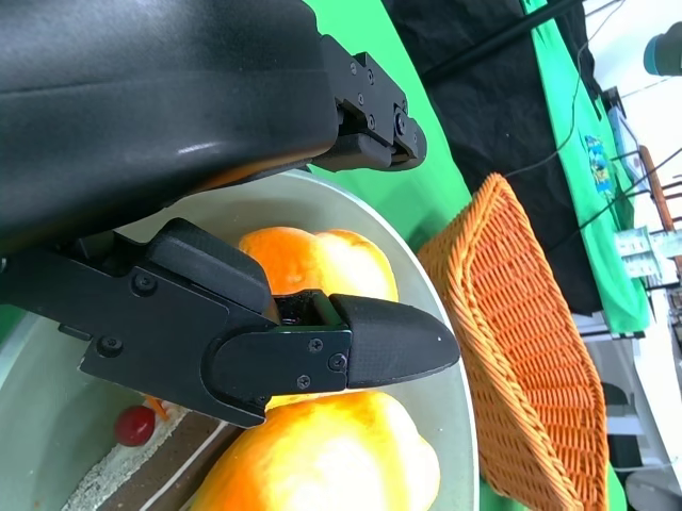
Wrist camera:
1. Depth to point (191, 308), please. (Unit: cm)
about 7.2 cm
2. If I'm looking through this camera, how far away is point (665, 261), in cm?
about 96.4 cm
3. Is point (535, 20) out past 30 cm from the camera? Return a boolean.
true
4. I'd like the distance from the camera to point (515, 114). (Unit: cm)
about 78.6 cm
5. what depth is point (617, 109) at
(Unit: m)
about 1.495 m
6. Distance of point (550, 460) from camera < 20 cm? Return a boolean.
false
